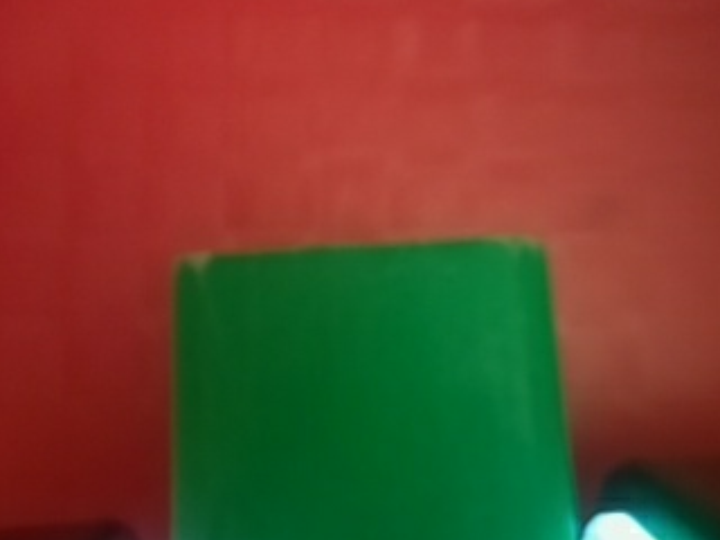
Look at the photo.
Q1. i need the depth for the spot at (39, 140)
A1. Roughly 0.087 m.

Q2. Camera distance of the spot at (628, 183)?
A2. Estimated at 0.086 m.

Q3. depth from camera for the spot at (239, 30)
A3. About 0.089 m from the camera.

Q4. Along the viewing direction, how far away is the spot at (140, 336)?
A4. Depth: 0.084 m.

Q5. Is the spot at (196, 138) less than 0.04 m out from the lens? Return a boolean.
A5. false

